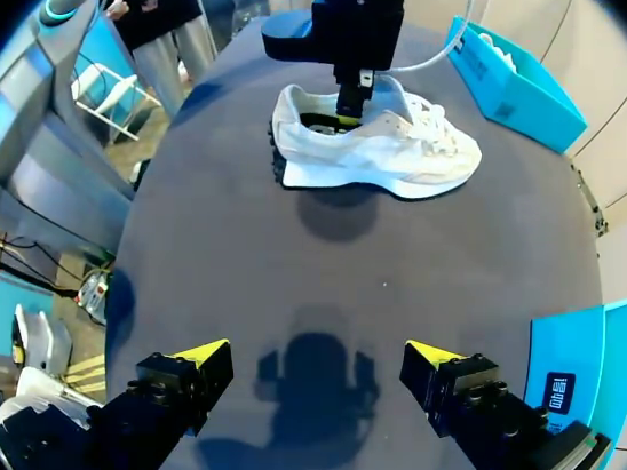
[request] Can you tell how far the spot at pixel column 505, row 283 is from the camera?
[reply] Close to 25.3cm.
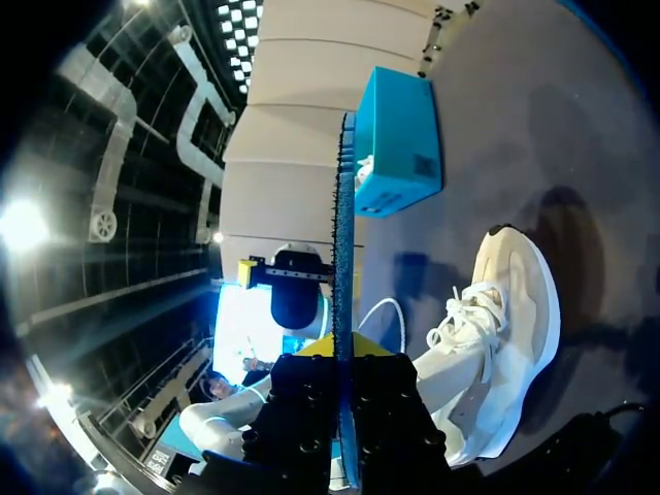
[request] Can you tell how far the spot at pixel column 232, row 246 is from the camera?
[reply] Close to 184.4cm.
